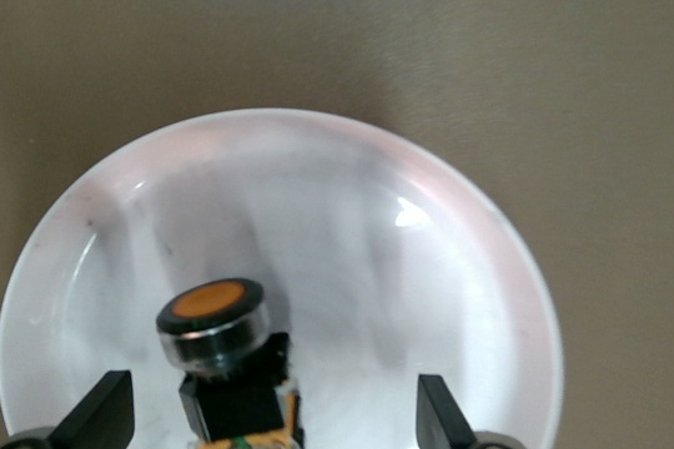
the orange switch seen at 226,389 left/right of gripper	left
